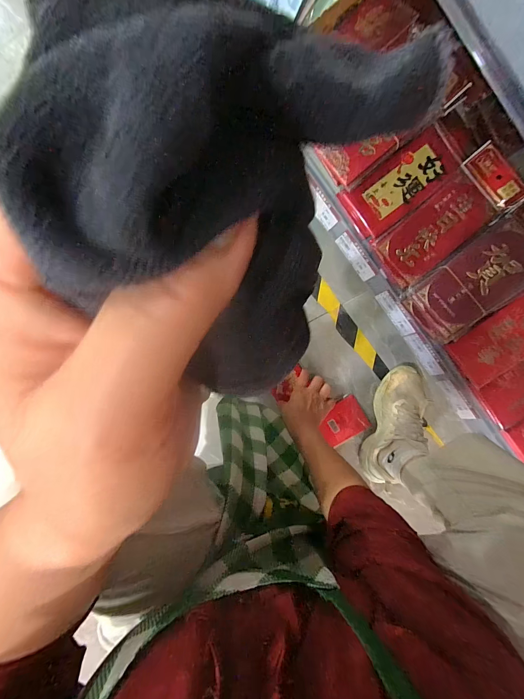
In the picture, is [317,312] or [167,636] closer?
[167,636]

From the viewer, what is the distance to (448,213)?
0.461m

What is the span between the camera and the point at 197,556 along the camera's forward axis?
30.4 centimetres

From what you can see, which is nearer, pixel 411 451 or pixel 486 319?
pixel 486 319

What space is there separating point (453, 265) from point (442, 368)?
0.183 meters

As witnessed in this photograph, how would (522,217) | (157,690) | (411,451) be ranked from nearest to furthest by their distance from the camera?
1. (157,690)
2. (522,217)
3. (411,451)

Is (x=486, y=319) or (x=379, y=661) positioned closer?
(x=379, y=661)

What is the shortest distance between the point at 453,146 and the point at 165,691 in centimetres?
67.2

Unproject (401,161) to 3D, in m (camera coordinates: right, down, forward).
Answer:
(0.219, -0.294, 0.462)

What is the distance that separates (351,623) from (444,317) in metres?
0.411

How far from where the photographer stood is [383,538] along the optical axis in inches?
12.05

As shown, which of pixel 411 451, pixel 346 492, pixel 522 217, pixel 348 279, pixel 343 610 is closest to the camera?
pixel 343 610

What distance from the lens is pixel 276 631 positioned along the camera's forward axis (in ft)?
0.657

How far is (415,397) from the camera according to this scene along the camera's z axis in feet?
2.021

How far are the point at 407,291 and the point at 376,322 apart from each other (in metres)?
0.158

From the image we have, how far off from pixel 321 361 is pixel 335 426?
155 mm

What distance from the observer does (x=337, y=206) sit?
500 millimetres

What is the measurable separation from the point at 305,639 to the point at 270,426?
0.420 m

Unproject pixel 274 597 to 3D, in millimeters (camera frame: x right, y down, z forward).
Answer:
(10, 185, 220)

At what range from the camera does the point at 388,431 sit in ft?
1.996

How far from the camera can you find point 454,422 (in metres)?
0.684

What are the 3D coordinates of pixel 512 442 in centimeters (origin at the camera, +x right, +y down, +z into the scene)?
(43.5, 16.1, 51.3)

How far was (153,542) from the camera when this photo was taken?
0.950ft
